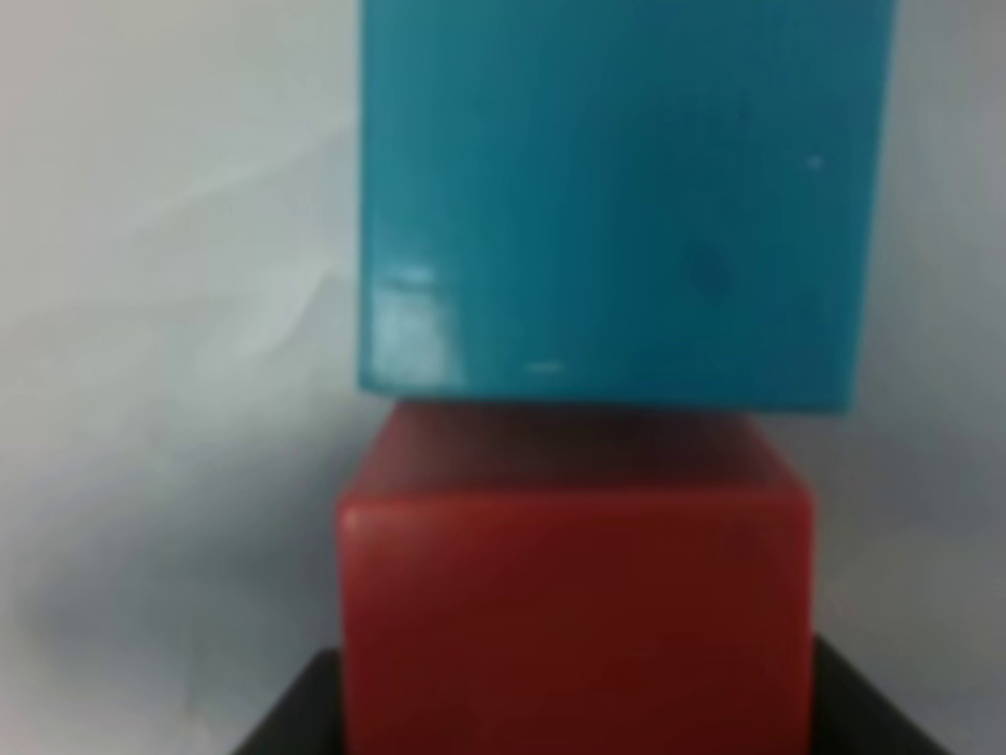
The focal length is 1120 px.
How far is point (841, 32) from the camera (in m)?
0.083
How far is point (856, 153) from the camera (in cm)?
8.5
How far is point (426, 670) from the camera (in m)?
0.093
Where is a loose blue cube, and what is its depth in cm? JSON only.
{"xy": [627, 179], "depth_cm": 8.6}
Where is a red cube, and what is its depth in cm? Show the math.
Pixel: (571, 657)
Opposite edges: (346, 630), (809, 630)
Size in the image = 809 − 346 = 463 px
Actual size ≈ 3.8 cm
Depth = focal length × actual size ÷ size in the image = 1120 × 3.8 ÷ 463 = 9.2 cm
